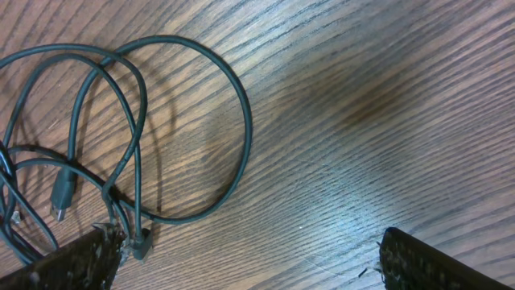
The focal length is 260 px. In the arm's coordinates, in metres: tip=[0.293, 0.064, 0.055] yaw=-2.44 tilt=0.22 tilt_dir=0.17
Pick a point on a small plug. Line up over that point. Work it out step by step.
Small plug: pixel (63, 189)
Spot straight below the gripper: (276, 170)
Gap right in the picture ≈ -0.153 m
Gap up in the picture ≈ -0.028 m
Picture right, in the arm's axes = (cos(yaw), sin(yaw)) = (cos(-2.44), sin(-2.44)) = (-0.764, -0.645)
Picture up, in the arm's axes = (-sin(yaw), cos(yaw)) = (0.645, -0.764)
Move = gap right * picture right + gap up * picture up = -0.153 * (-0.764, -0.645) + (-0.028) * (0.645, -0.764) = (0.099, 0.120) m
Goal = tip + move = (0.293, 0.064) + (0.099, 0.120) = (0.392, 0.184) m
Distance to move = sqrt(0.099^2 + 0.120^2) = 0.156 m
Lined up to begin with (within 0.02 m)? 0.156 >= 0.02, so no
